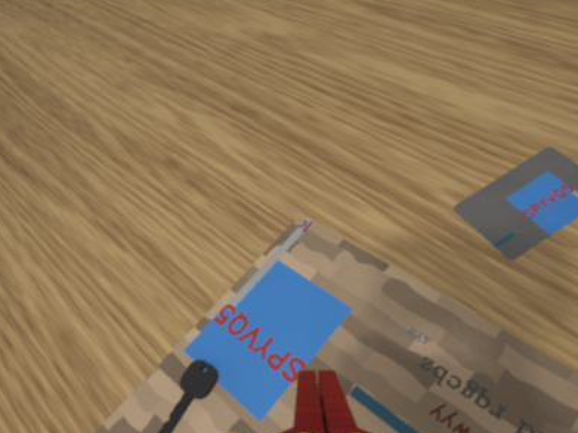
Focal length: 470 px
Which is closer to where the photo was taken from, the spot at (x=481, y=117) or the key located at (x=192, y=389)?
The key located at (x=192, y=389).
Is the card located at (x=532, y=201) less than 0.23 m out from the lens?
No.
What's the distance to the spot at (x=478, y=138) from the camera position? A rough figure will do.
Approximately 0.36 m.
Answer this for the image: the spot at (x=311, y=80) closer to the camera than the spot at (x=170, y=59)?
Yes.
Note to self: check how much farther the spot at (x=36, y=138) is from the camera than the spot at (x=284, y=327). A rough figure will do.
Approximately 0.19 m.
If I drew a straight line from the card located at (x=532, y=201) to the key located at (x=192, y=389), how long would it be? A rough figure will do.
Approximately 0.25 m.
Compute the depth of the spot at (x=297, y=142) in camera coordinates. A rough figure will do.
Approximately 0.40 m.
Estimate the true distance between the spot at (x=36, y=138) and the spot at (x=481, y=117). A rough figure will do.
Approximately 0.42 m.
